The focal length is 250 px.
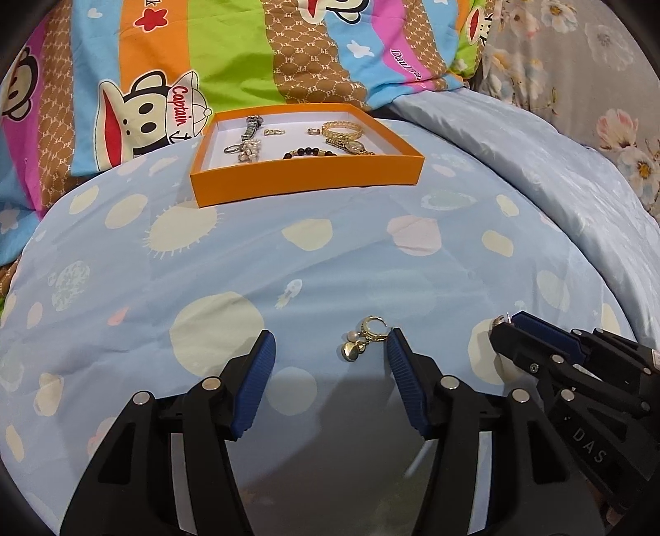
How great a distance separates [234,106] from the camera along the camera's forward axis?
35.2 cm

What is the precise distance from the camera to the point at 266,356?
0.10 meters

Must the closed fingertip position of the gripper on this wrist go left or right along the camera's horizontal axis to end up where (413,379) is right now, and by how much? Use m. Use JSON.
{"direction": "right", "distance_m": 0.030}

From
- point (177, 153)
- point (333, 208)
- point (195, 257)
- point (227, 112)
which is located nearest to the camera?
point (195, 257)

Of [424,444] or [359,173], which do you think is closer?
[424,444]

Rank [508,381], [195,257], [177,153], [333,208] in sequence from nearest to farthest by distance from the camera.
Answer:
[508,381], [195,257], [333,208], [177,153]

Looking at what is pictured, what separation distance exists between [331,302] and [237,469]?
0.331 feet

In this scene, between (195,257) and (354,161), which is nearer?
(195,257)

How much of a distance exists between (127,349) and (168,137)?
337mm

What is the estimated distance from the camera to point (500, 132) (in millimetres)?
353

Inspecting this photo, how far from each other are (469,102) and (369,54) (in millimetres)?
307

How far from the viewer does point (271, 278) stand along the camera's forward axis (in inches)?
5.83

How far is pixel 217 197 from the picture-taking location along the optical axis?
0.18 meters

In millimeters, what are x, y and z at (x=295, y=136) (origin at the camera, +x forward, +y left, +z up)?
(294, 43, 169)

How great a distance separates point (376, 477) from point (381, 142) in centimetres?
31.7

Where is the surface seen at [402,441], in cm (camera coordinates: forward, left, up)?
(9.3, -3.3, -8.0)

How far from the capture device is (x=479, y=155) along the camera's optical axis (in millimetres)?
303

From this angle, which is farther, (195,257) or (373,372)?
(195,257)

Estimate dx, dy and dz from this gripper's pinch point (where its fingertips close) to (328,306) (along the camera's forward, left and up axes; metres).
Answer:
(0.008, 0.000, 0.013)

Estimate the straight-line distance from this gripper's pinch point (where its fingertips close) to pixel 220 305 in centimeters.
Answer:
6.3

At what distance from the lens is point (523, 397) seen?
5.8 centimetres

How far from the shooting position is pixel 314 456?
0.09 metres

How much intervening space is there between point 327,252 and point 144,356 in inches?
5.13

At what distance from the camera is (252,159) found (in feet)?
0.79

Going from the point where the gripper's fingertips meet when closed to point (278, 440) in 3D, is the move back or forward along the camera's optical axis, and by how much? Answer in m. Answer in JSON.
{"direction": "back", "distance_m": 0.039}

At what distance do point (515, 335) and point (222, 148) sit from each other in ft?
1.08

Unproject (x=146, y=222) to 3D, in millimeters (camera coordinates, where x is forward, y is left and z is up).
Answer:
(174, 156, 39)
